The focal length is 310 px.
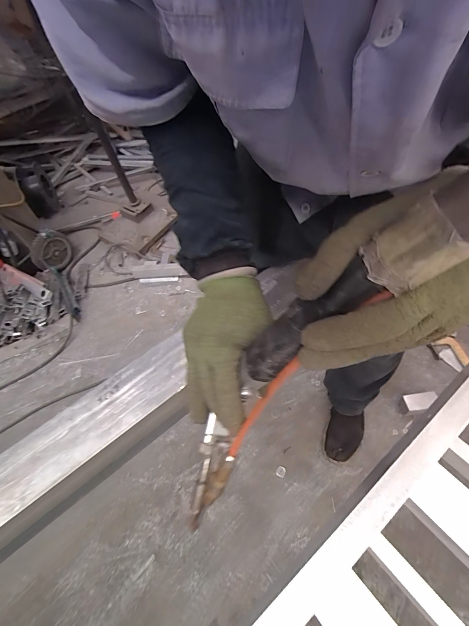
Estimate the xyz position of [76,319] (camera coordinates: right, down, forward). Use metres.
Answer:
(-0.666, 0.028, 1.284)

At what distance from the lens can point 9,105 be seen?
73.14 inches

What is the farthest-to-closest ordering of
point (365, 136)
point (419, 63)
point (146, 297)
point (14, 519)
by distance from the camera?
point (146, 297) > point (14, 519) > point (365, 136) > point (419, 63)

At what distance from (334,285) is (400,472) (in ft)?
0.890

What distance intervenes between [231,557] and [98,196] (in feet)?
6.023

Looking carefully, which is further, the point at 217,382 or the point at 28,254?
the point at 28,254

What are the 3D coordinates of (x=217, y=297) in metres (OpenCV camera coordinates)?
(-0.018, -0.017, 0.338)

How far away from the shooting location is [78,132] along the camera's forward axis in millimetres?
2176

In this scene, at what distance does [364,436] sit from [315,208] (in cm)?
76.9

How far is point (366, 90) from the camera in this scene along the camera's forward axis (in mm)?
191

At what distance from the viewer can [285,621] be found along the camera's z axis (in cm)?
29.2

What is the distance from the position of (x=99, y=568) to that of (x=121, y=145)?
2.181 metres

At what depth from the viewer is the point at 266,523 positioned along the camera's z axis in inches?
33.56

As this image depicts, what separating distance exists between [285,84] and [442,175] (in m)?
0.135

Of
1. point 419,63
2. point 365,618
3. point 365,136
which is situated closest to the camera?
point 419,63

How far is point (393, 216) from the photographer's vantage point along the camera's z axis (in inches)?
7.73

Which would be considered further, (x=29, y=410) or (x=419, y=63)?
(x=29, y=410)

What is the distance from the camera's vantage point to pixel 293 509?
860 mm

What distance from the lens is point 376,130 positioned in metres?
0.216

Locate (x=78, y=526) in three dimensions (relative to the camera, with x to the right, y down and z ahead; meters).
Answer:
(-0.450, 0.618, 0.884)

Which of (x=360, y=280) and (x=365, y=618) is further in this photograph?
(x=365, y=618)

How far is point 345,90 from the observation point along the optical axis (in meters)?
0.196

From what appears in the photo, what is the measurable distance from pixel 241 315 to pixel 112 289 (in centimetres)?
121.4
